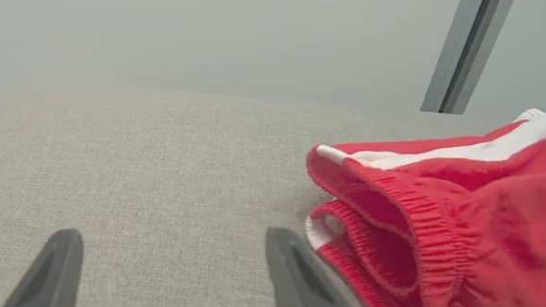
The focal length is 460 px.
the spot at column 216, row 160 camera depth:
32.7 cm
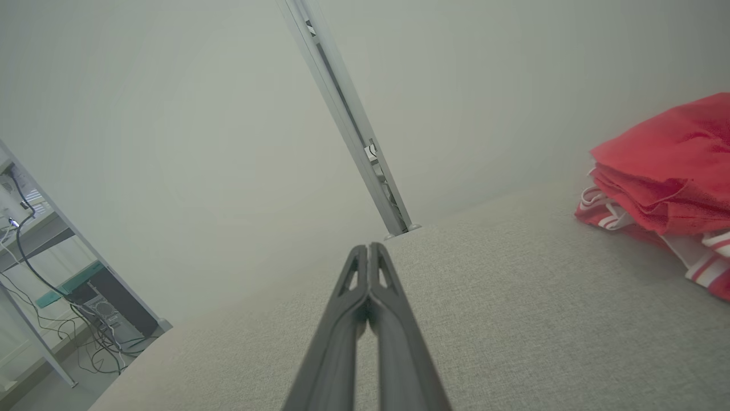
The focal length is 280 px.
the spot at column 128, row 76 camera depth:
63.2 cm
